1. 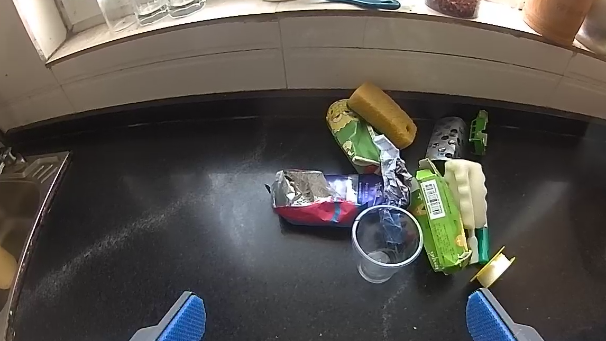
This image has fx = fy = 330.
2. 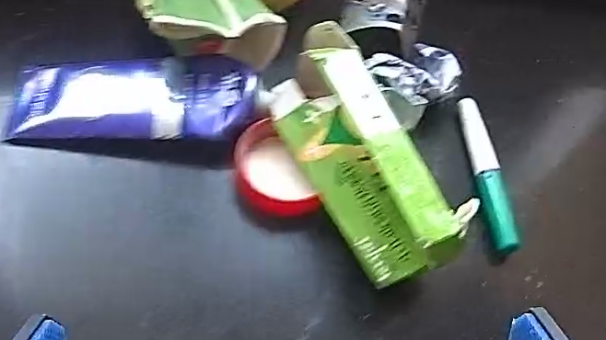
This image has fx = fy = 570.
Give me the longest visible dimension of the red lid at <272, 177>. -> 49 mm
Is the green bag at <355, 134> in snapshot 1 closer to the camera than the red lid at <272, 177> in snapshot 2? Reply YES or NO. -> NO
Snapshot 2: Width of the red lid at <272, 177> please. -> 33 mm
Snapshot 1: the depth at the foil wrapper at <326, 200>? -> 368 mm
